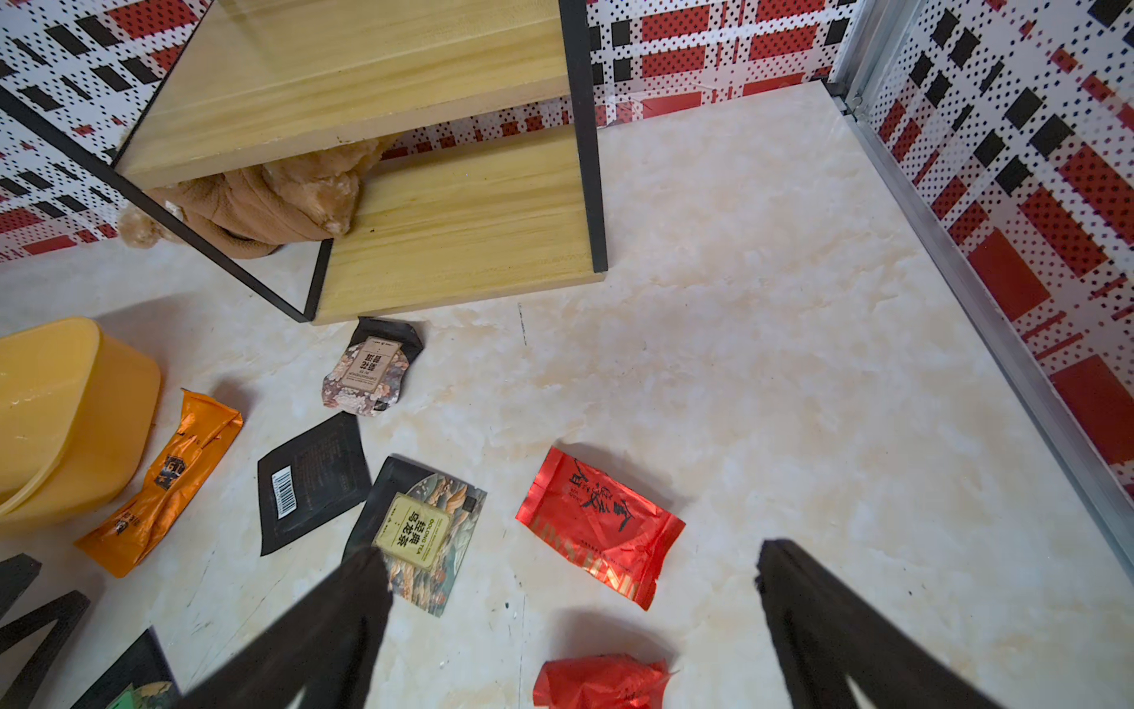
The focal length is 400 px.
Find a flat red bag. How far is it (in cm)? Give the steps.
Pixel: (598, 527)
Endpoints: (532, 485), (662, 564)
Apparent size = √((662 − 532)² + (564 − 485)²) = 152 px
Physical size ≈ 10.2 cm
Depth = focal length × physical size ÷ apparent size = 400 × 10.2 ÷ 152 = 26.8 cm
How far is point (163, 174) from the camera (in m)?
0.247
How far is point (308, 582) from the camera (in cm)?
29.7
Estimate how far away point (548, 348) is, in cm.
35.4
